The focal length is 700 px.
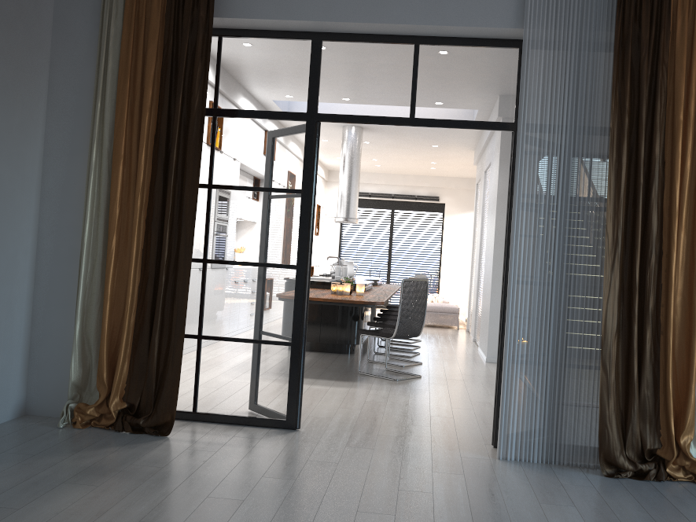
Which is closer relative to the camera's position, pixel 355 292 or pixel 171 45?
pixel 171 45

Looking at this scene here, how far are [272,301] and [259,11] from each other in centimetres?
192

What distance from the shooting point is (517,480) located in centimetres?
390

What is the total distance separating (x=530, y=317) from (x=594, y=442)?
2.81 ft

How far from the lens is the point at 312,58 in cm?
472

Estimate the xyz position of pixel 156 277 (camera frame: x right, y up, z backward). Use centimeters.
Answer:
(-123, -10, -452)

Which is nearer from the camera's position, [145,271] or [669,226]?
[669,226]

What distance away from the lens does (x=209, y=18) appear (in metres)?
4.46

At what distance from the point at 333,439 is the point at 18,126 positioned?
281cm

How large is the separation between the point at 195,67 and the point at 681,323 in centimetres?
340

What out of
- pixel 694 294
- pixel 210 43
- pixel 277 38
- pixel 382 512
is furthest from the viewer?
pixel 277 38

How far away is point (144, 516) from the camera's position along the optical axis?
3076 millimetres

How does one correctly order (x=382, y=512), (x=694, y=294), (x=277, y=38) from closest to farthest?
(x=382, y=512) < (x=694, y=294) < (x=277, y=38)

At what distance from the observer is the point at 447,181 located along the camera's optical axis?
17013 millimetres

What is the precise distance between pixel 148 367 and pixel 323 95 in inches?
83.6

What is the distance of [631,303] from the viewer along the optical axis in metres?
4.13

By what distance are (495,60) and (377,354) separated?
4.88 meters

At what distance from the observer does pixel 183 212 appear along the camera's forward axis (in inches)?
174

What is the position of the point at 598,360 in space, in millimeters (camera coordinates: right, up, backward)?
(1534, -610, -4249)

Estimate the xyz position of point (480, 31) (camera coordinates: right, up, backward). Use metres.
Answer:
(0.86, 1.48, -4.46)

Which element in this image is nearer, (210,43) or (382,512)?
(382,512)

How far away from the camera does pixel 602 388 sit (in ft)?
13.4

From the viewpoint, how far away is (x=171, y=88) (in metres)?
4.54
